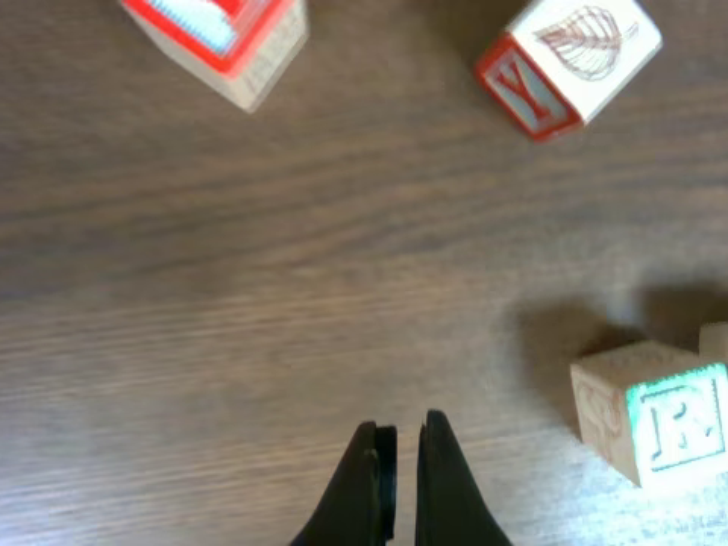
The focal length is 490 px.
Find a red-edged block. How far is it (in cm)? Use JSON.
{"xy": [511, 76], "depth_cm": 13.6}
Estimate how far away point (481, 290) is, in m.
0.156
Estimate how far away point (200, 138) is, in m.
0.144
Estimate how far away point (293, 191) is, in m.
0.148
